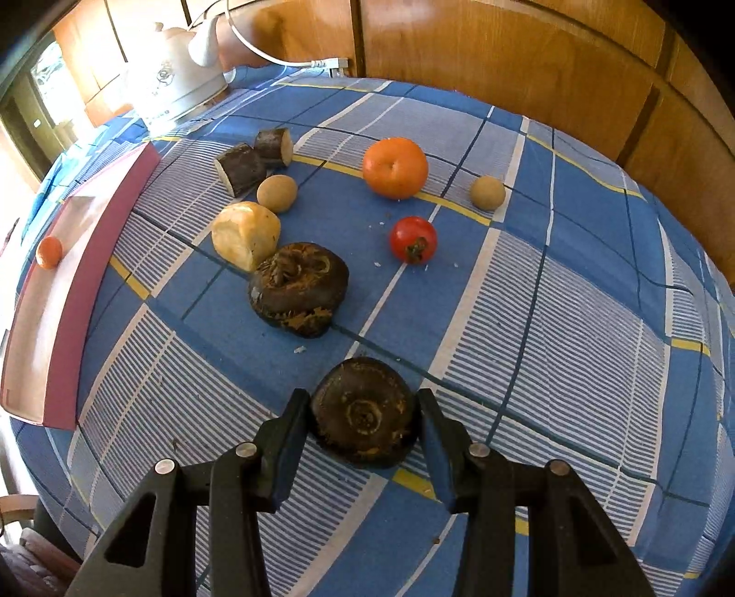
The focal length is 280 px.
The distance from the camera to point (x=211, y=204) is 0.182m.
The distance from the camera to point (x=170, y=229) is 0.175m.
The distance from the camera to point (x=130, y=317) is 0.144m.
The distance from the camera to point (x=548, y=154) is 0.197m.
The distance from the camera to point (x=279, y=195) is 0.160m.
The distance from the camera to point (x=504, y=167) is 0.187m.
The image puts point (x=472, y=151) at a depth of 0.195m.
